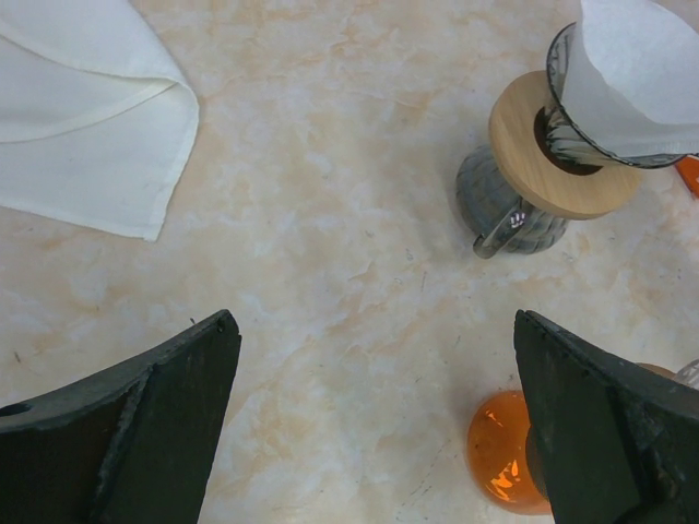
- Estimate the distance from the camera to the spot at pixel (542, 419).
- 4.8 inches.
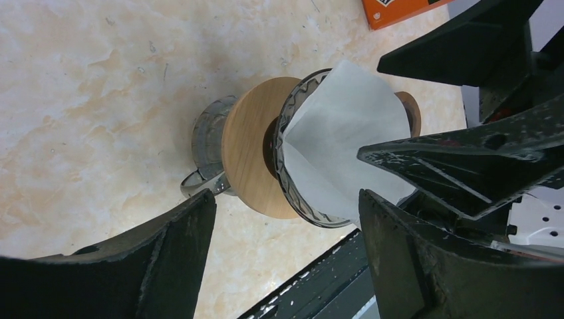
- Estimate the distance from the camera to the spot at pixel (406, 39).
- 20.2 inches.
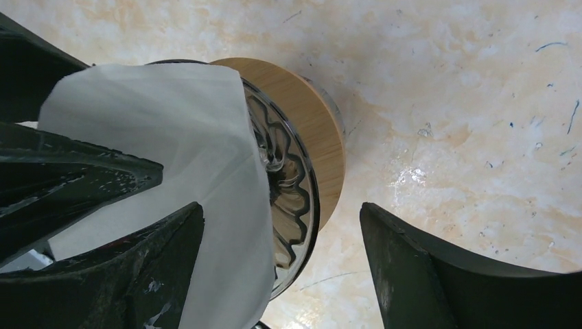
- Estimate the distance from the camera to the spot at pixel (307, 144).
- 6.3 inches.
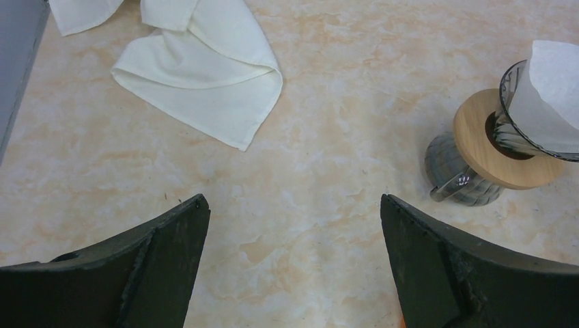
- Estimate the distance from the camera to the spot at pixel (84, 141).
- 15.6 inches.
